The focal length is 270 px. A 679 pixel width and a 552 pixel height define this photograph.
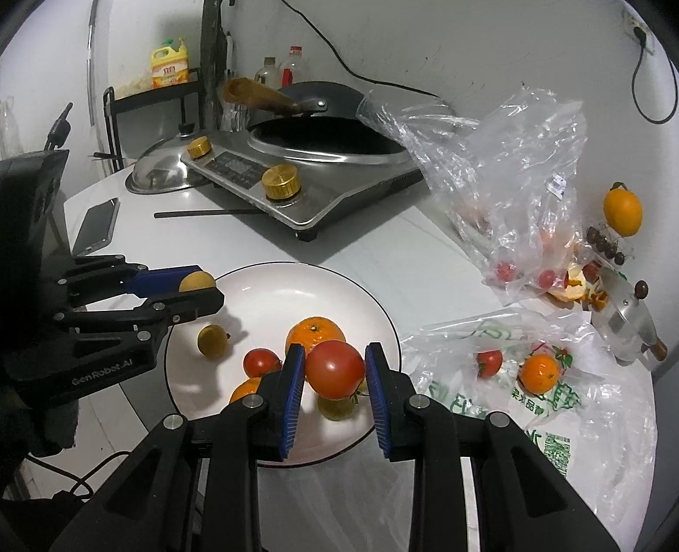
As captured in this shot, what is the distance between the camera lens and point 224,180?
0.308 metres

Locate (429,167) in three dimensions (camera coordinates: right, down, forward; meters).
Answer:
(0.135, -0.161, 0.361)

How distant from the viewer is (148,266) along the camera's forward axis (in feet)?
0.879

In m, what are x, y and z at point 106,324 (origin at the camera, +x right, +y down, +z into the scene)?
(-0.113, 0.023, 0.092)

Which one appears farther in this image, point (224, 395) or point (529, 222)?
point (529, 222)

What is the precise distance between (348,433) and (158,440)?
124 millimetres

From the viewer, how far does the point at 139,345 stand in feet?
0.305

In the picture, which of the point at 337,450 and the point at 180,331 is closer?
the point at 337,450

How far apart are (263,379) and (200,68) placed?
110.1 cm

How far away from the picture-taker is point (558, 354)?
188mm

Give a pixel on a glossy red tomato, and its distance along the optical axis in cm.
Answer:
[334, 368], 11.1 cm

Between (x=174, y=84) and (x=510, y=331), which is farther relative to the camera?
(x=174, y=84)

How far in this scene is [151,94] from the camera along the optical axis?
0.575 m

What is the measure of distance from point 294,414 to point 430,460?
0.049 m

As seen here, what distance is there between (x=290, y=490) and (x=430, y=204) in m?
0.467

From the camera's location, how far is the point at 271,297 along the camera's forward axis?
9.50 inches

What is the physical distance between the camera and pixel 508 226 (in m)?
0.288

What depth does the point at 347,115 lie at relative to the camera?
1.315 ft
